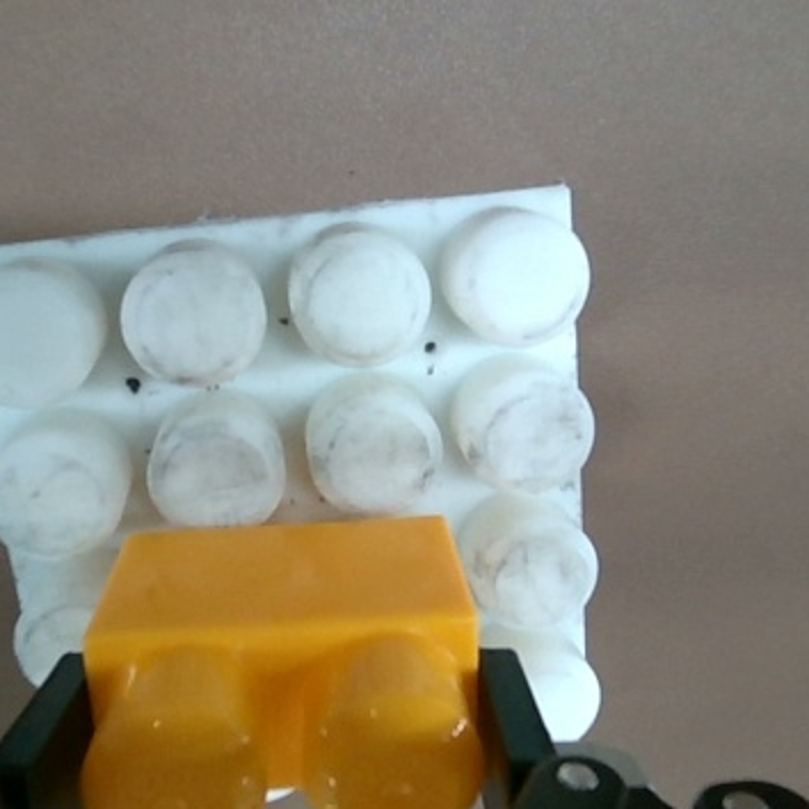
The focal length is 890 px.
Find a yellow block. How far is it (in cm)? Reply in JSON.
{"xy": [266, 657], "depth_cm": 13.6}
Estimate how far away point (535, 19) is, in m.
0.176
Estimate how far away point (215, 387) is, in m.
0.168
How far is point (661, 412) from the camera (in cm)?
20.0
